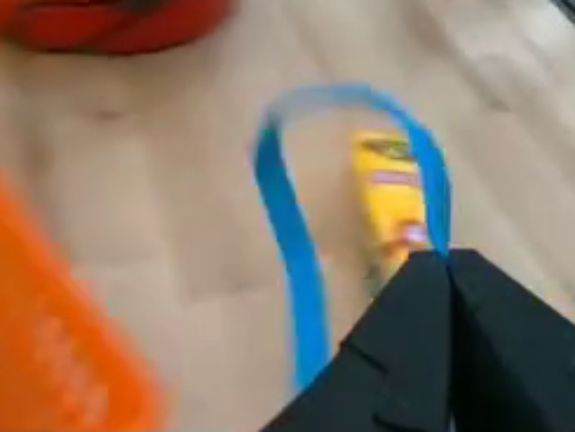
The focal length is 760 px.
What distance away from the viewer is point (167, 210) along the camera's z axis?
10.87 inches

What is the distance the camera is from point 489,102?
362mm

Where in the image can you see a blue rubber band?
(322, 224)

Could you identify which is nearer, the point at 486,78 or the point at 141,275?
the point at 141,275

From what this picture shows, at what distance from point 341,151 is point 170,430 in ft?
0.46

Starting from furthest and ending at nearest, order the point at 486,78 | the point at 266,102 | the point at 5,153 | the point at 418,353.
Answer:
the point at 486,78 → the point at 266,102 → the point at 5,153 → the point at 418,353

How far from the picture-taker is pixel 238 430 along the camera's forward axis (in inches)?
8.76

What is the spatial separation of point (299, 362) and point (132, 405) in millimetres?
87

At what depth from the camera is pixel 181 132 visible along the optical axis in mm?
306

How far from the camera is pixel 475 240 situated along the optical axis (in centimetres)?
29.3

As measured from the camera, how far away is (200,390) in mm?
229

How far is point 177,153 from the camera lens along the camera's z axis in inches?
11.67

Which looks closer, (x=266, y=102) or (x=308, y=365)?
(x=308, y=365)

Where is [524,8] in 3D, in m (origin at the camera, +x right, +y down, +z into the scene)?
(0.145, -0.127, 0.442)

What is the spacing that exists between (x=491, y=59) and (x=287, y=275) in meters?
0.20

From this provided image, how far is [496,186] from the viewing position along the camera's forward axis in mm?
317

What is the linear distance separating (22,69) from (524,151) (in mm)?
218

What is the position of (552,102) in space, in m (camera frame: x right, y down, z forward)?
(0.136, -0.058, 0.372)
